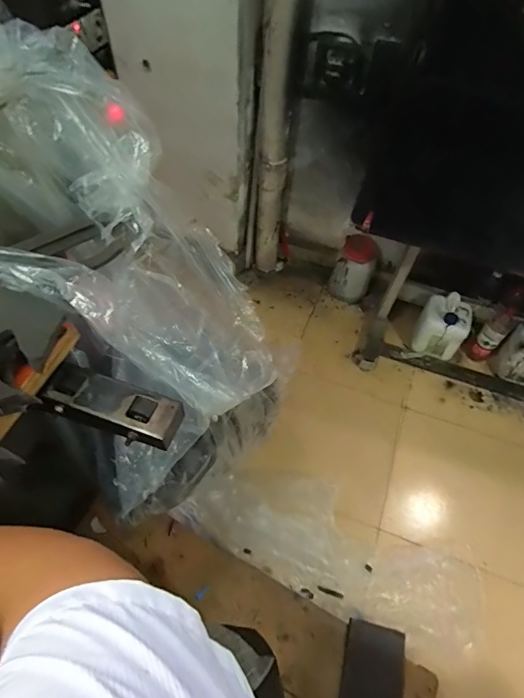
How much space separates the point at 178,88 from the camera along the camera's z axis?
1.675 metres

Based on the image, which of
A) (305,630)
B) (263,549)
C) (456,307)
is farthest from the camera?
(456,307)

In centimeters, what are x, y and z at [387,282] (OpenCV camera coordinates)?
(57.9, -30.6, 199.0)

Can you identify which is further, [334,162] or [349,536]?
[334,162]

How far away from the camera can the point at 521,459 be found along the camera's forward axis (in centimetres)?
160.2

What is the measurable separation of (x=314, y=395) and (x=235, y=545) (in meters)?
0.661

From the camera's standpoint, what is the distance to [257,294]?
2045mm

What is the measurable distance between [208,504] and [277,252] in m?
1.223

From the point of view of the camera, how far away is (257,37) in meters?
1.422

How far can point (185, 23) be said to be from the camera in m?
1.483

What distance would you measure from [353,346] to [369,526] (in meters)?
0.737

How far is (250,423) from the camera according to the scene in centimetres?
111.1

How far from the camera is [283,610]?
1.213 meters

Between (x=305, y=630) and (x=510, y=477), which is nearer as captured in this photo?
(x=305, y=630)

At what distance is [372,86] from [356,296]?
33.88 inches

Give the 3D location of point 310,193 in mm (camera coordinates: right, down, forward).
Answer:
(205, -662, 1839)

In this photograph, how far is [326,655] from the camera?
115.7 cm

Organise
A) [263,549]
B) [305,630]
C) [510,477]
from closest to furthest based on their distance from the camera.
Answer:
1. [305,630]
2. [263,549]
3. [510,477]

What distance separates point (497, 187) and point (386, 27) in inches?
25.83

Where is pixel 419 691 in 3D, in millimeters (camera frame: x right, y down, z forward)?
(402, 873, 1104)

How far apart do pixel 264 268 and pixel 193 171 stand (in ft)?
2.109

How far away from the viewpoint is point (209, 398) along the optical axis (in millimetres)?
691
